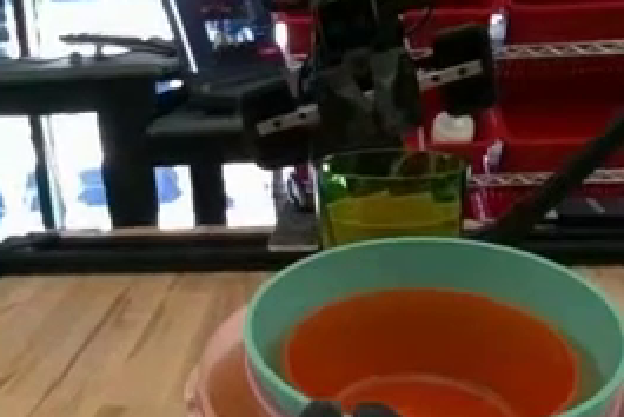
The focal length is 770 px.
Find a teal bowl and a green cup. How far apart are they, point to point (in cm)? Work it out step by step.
Teal bowl: at (493, 272), depth ≈ 35.9 cm
Green cup: at (389, 194), depth ≈ 49.4 cm
Offset across the image ≈ 6.3 cm
Depth offset = 49.4 - 35.9 = 13.5 cm
Straight-line distance = √(offset across the image² + depth offset²) = √(6.3² + 13.5²) = 14.9 cm
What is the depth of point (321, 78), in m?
0.551
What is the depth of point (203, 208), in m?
1.139
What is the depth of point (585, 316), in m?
0.315
